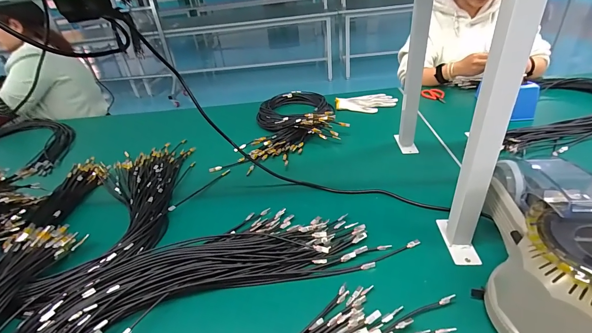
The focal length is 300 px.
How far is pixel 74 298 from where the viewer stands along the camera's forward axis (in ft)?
1.505

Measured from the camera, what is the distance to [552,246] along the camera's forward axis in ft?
1.009

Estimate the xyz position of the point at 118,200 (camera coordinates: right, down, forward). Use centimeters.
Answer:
(-41.6, 8.0, 70.9)

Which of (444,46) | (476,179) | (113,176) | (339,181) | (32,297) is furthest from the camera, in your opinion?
(444,46)

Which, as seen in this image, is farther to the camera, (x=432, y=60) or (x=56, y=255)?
(x=432, y=60)

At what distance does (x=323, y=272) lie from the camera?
48.5cm

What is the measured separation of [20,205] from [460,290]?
900 mm

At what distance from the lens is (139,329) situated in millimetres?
424

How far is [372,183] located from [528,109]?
0.514 meters

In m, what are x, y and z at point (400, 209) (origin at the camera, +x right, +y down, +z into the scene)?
(0.202, 0.083, 0.582)

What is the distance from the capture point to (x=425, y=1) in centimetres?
60.0

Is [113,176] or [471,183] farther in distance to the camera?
[113,176]

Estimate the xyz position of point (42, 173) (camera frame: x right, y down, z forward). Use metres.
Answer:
(-0.732, 0.019, 0.872)

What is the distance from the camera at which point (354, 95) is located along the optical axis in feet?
3.715

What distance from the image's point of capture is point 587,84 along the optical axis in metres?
0.958

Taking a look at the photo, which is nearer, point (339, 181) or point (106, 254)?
point (106, 254)

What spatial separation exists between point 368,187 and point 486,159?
327 millimetres

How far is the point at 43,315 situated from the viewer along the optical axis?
16.89 inches

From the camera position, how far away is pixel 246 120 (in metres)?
1.086

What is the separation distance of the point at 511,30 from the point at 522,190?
0.816ft

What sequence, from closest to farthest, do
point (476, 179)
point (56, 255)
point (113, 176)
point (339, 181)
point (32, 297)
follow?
point (476, 179) → point (32, 297) → point (56, 255) → point (339, 181) → point (113, 176)

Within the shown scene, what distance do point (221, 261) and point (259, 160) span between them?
1.126ft

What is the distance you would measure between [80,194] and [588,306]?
92.6 cm
